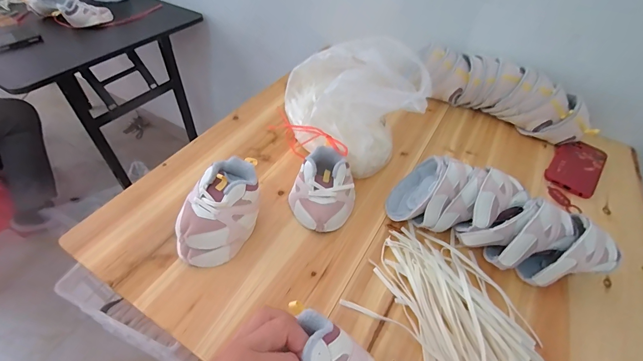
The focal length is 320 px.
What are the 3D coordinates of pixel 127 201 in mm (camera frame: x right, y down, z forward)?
(-313, 34, 512)

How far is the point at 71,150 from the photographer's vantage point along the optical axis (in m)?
1.650

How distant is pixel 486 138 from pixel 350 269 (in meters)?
0.436

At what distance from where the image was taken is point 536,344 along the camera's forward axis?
39.1cm

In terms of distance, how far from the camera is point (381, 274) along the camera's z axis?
44.1 centimetres

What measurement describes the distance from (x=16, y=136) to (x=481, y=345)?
153.0cm

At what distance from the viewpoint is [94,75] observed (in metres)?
1.025

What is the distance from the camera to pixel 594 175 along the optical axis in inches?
23.49

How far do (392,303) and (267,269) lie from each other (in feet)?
0.573

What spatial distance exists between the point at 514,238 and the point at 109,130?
201.8 centimetres

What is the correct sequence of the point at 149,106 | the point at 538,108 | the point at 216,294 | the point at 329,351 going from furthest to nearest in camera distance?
the point at 149,106, the point at 538,108, the point at 216,294, the point at 329,351

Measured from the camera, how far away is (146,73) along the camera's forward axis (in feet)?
3.845

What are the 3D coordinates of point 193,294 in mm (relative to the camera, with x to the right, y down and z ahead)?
(-165, 147, 410)

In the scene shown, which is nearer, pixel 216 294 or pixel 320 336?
pixel 320 336

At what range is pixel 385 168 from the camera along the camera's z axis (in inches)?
23.13

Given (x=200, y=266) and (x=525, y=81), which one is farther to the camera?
(x=525, y=81)

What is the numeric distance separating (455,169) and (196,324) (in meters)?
0.405

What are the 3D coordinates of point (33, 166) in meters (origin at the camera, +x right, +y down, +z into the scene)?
(-1.115, -0.055, 1.229)

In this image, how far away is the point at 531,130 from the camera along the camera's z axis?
0.674 meters

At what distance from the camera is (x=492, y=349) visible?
367 mm

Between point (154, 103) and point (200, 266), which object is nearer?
point (200, 266)

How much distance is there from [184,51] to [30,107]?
565 millimetres

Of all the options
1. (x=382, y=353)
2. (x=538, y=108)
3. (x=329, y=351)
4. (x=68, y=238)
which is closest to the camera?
(x=329, y=351)
